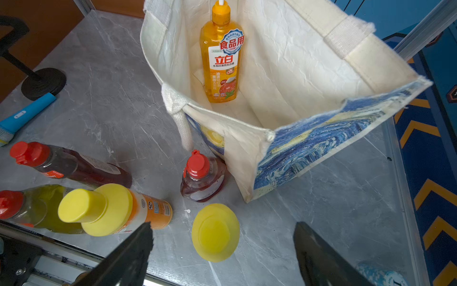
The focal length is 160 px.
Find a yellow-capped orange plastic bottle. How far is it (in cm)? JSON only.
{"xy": [221, 33], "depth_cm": 31.3}
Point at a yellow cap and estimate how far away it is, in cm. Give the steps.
Position in the image: (216, 224)
Opposite edges: (191, 233), (239, 233)
Span in the image = 239 − 191 = 48 px
Actual span ≈ 4.9 cm
Depth = focal length × actual span ÷ span in the image = 160 × 4.9 ÷ 48 = 16.3 cm
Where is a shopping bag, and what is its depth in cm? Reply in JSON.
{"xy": [324, 81], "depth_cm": 21.2}
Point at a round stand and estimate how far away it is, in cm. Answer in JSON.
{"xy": [51, 84], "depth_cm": 49.2}
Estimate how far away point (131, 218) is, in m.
0.20
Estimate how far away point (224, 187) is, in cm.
38.8
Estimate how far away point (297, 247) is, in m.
0.09
